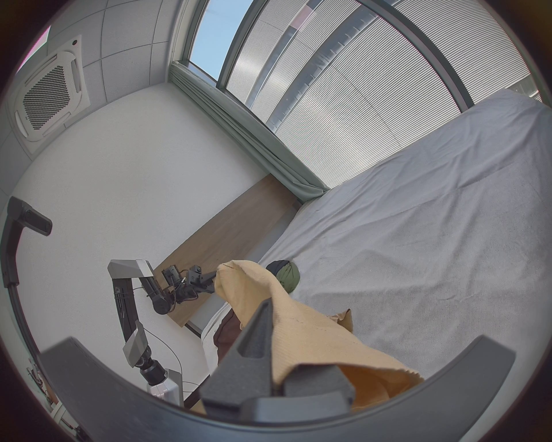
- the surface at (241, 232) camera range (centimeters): 116.4
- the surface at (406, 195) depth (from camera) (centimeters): 41.6
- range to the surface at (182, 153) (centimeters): 116.2
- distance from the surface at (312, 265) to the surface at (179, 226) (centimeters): 96.8
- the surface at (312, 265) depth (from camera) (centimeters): 56.7
